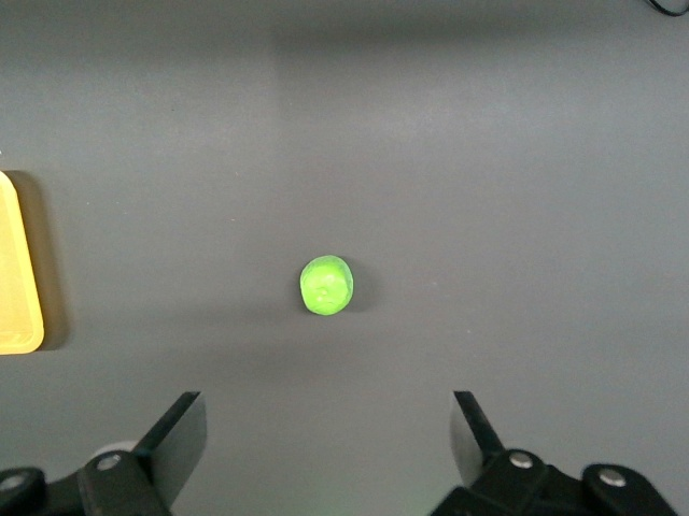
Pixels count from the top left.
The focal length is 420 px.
Let me know the depth of point (672, 146). Give it in meters. A rough figure will do. Close to 0.54 m.
Let me know the depth of the apple at (325, 284). Give it in meters. A rough figure will do. Close to 0.52 m.
Let me know the depth of point (536, 328). Give it in meters. A rough figure will do. Close to 0.59 m.
Let me know the depth of point (444, 187). Give it in meters. A rough figure will do. Close to 0.56 m.
Let me know the depth of point (96, 414). Give it in meters. A rough figure will do. Close to 0.64 m.
Let me know the depth of point (67, 39). Give it in meters. A rough figure will do. Close to 0.54 m.
Is distance camera to point (440, 73) smaller than 1.1 m? Yes
